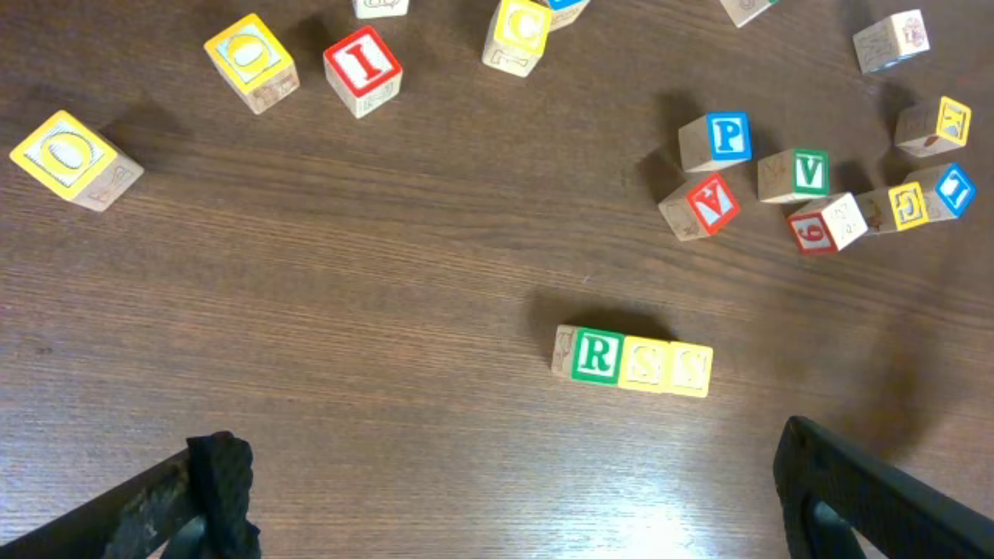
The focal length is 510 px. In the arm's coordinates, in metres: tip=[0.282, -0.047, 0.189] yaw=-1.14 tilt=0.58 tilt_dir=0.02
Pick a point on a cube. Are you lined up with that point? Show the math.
Cube: at (67, 156)
Going straight down, the gripper lands at: (405, 362)
Gap right in the picture ≈ -0.157 m
Gap up in the picture ≈ 0.099 m
Picture right, in the arm's axes = (cos(yaw), sin(yaw)) = (cos(-1.14), sin(-1.14)) = (0.418, -0.909)
Picture up, in the arm's axes = (-sin(yaw), cos(yaw)) = (0.909, 0.418)
Move = gap right × picture right + gap up × picture up = -0.157 × (0.418, -0.909) + 0.099 × (0.909, 0.418) = (0.024, 0.184) m
Goal = tip + move = (0.282, -0.047) + (0.024, 0.184) = (0.306, 0.137) m
Distance to move = √(0.024² + 0.184²) = 0.186 m
Lined up (within 0.02 m)? 0.186 ≥ 0.02, so no
